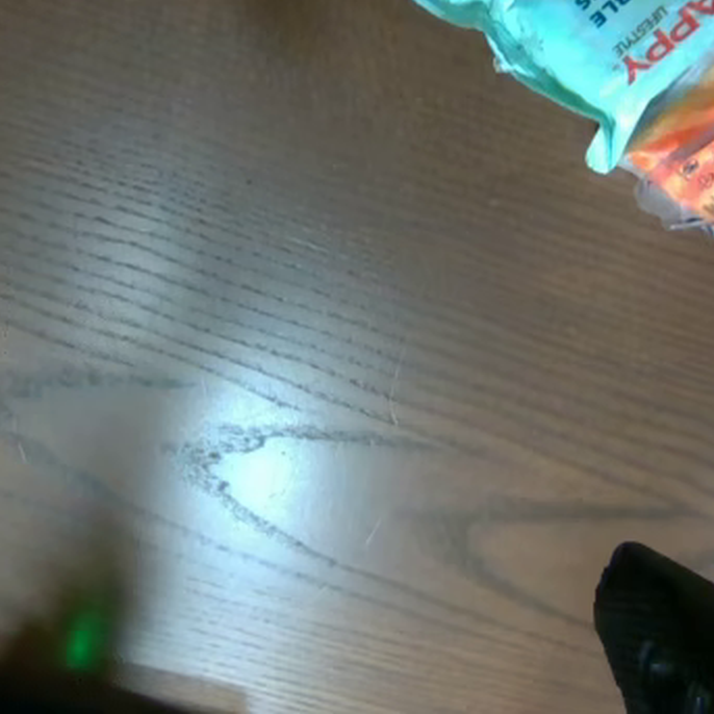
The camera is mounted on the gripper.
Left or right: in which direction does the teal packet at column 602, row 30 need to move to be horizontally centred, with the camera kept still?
Left.
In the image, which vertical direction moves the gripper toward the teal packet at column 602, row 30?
Up.
